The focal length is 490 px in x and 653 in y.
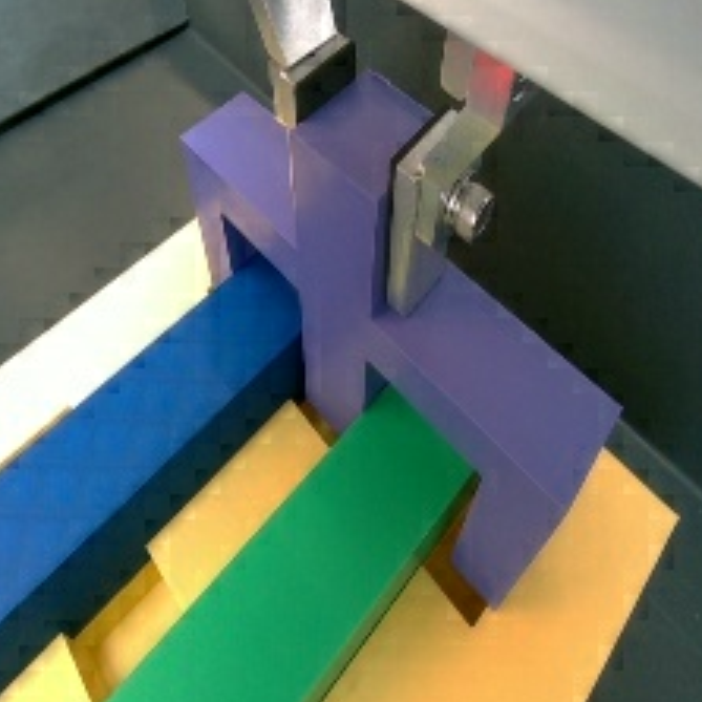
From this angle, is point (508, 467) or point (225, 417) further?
point (225, 417)

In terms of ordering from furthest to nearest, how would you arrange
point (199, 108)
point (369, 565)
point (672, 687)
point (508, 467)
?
point (199, 108) → point (672, 687) → point (369, 565) → point (508, 467)

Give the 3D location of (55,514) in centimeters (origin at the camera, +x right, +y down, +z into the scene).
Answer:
(-9.5, 3.9, 15.4)

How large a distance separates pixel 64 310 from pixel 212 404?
0.581 feet

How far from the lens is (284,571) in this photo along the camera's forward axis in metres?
0.15

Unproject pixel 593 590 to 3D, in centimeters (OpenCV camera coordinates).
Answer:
(8.5, 6.3, 17.5)

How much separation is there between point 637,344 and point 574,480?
0.16 meters

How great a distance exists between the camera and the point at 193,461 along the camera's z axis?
0.574ft

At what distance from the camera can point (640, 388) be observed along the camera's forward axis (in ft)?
0.84

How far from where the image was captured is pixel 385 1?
28.4 centimetres

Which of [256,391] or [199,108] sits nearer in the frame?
[256,391]

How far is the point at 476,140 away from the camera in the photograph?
0.11 metres

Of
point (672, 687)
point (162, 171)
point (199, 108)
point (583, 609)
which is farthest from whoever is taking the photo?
point (199, 108)

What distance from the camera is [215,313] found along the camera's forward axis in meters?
0.19

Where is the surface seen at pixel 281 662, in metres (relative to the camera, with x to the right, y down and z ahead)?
(-0.019, 0.065, 0.137)

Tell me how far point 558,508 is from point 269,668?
8.4 centimetres

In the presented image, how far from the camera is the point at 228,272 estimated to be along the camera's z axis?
0.687ft

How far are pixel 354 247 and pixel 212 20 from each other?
1.178 feet

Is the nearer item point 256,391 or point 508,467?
point 508,467

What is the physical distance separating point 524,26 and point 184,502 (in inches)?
6.37

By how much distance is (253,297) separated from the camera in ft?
0.64

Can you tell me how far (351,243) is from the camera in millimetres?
132

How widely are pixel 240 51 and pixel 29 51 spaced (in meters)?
0.17
